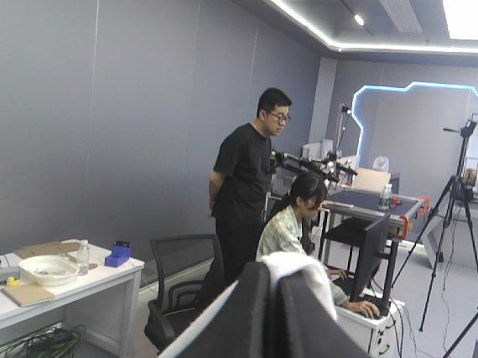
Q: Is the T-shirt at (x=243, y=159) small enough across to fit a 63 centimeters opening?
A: Yes.
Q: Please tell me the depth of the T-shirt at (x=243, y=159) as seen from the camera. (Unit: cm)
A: 221 centimeters.
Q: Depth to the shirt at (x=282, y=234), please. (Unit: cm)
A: 197 centimeters.
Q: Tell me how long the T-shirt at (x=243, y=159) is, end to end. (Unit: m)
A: 0.53 meters.
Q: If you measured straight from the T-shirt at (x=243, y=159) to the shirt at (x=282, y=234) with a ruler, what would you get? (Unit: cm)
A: 48 centimeters.
